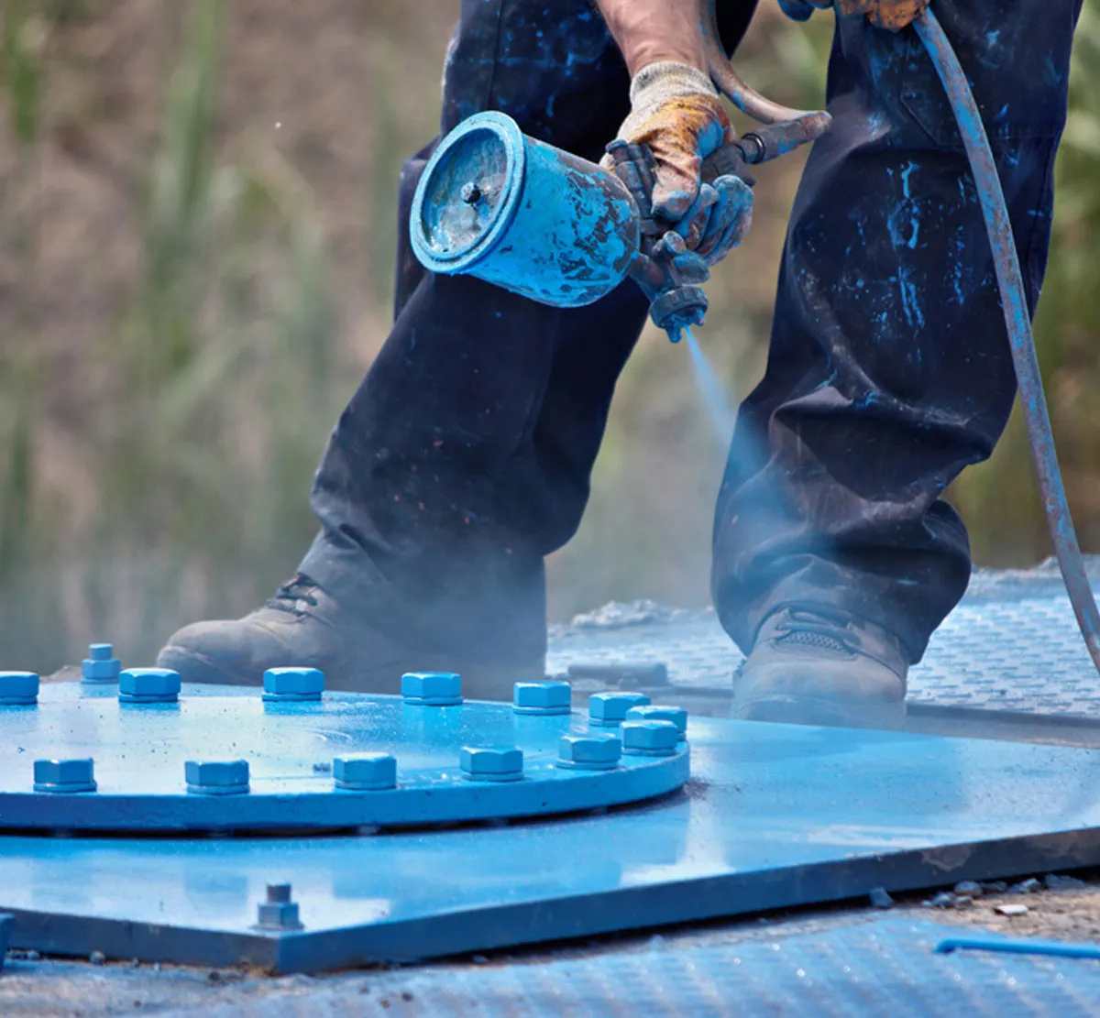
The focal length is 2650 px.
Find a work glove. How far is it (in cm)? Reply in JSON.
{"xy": [681, 156], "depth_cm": 187.0}
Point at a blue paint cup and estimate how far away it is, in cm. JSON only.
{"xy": [523, 215], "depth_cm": 175.3}
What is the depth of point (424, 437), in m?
2.330
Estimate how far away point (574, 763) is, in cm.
164.6
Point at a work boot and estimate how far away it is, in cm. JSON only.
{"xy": [328, 649], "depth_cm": 230.4}
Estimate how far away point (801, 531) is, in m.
2.174
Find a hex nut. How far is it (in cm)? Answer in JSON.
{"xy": [589, 751], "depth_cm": 164.2}
